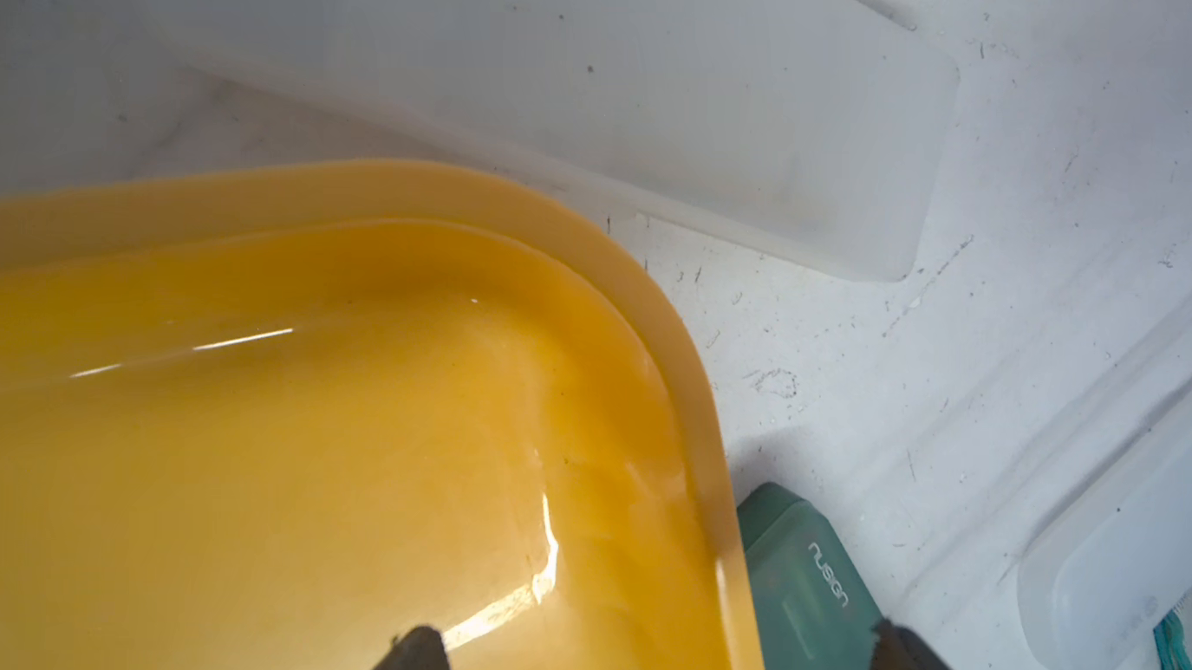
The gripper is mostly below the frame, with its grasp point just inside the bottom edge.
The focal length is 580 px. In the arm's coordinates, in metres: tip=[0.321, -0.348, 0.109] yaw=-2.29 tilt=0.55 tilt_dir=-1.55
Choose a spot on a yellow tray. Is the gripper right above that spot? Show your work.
Yellow tray: at (211, 494)
Going straight down, the gripper lands at: (562, 498)
Error right in the image ≈ -0.079 m
Error up in the image ≈ 0.012 m
Image right, in the arm's axes = (cos(yaw), sin(yaw)) = (cos(-2.29), sin(-2.29)) = (-0.659, -0.752)
Image up, in the arm's axes = (-sin(yaw), cos(yaw)) = (0.752, -0.659)
Move = error right × image right + error up × image up = -0.079 × (-0.659, -0.752) + 0.012 × (0.752, -0.659) = (0.061, 0.052) m
Goal = tip + move = (0.321, -0.348) + (0.061, 0.052) = (0.382, -0.296) m
Length of the move = √(0.061² + 0.052²) = 0.080 m
Lined up (within 0.02 m)? 0.080 ≥ 0.02, so no
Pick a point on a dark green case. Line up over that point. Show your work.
Dark green case: at (815, 629)
Going straight down, the gripper lands at: (562, 498)
Error right in the image ≈ 0.078 m
Error up in the image ≈ -0.050 m
Image right, in the arm's axes = (cos(yaw), sin(yaw)) = (cos(-2.29), sin(-2.29)) = (-0.659, -0.752)
Image up, in the arm's axes = (-sin(yaw), cos(yaw)) = (0.752, -0.659)
Move = error right × image right + error up × image up = 0.078 × (-0.659, -0.752) + (-0.050) × (0.752, -0.659) = (-0.089, -0.026) m
Goal = tip + move = (0.321, -0.348) + (-0.089, -0.026) = (0.232, -0.374) m
Length of the move = √((-0.089)² + (-0.026)²) = 0.093 m
Already lined up (within 0.02 m)? 0.093 ≥ 0.02, so no
